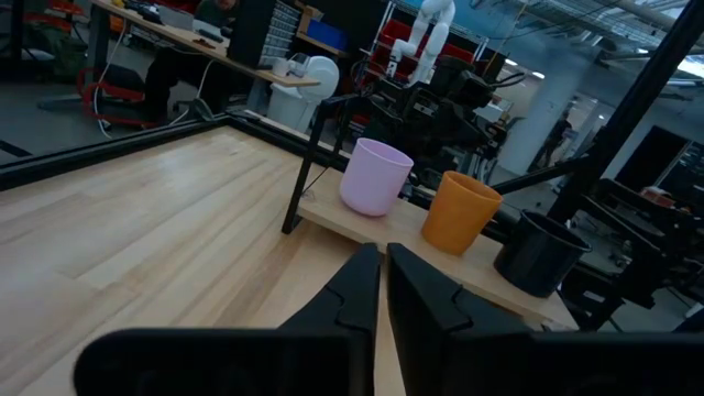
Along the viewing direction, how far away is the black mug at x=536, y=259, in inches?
19.5 in
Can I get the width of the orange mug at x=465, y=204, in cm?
8.0 cm
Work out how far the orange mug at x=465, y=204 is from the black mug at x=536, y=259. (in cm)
13.0 cm
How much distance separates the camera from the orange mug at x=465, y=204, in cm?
48.2 cm
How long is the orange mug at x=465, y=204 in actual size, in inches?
4.7 in
